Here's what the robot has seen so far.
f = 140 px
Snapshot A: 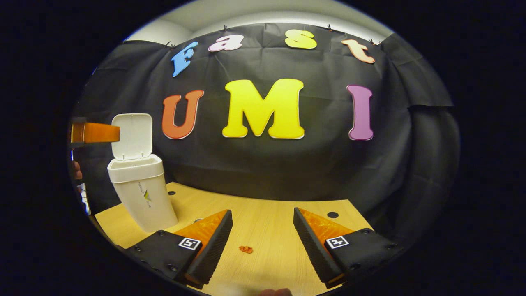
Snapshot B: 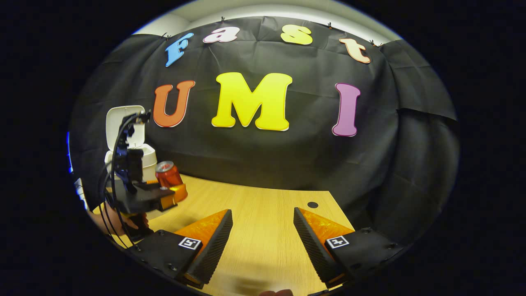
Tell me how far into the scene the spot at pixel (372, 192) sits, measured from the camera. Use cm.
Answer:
62.2
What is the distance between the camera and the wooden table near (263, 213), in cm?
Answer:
48.2
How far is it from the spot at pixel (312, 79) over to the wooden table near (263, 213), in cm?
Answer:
70.3
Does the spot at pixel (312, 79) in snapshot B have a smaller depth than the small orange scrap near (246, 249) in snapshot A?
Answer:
no
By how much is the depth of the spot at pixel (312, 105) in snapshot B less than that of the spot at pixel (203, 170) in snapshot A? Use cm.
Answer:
10.8
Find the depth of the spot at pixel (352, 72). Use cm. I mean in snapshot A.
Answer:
44.5
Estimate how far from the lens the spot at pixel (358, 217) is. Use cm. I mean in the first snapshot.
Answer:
38.7
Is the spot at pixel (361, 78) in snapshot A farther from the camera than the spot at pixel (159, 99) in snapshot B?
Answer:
no
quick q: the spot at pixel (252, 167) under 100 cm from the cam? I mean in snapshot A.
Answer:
yes
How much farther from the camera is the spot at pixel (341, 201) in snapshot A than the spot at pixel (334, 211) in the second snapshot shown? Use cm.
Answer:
7.6
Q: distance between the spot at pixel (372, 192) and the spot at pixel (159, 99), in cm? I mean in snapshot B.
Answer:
148.0
